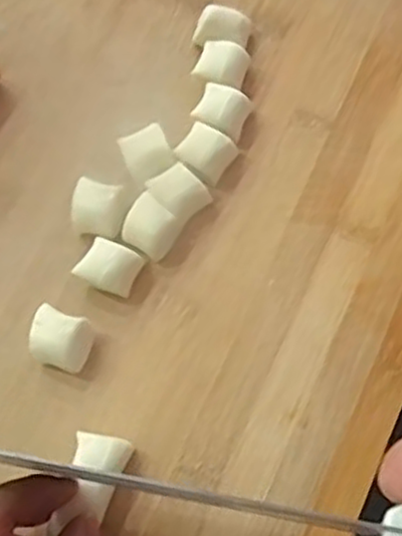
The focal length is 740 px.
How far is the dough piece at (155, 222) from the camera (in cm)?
36.4
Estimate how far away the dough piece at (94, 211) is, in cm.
36.8
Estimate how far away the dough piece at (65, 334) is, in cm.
35.1
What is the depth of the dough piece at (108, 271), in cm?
36.0
